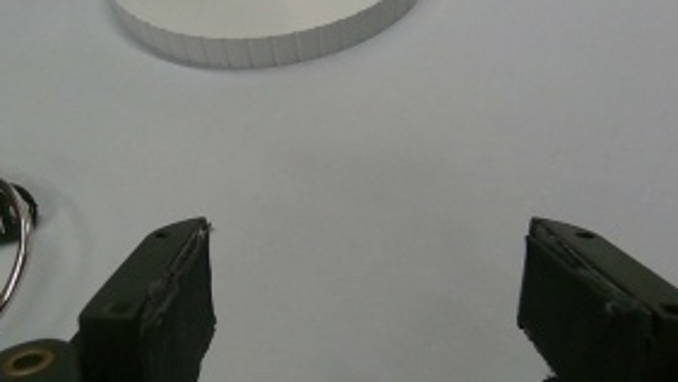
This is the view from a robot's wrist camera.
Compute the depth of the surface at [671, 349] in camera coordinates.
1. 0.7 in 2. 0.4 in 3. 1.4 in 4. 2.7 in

4. 2.7 in

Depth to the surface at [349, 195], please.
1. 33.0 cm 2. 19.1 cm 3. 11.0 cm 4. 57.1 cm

2. 19.1 cm

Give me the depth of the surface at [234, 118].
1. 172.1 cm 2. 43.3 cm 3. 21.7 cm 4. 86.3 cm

3. 21.7 cm

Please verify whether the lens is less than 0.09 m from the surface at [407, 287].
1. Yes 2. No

2. No

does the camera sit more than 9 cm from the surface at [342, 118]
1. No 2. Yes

2. Yes

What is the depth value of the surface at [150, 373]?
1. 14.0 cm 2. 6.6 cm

2. 6.6 cm

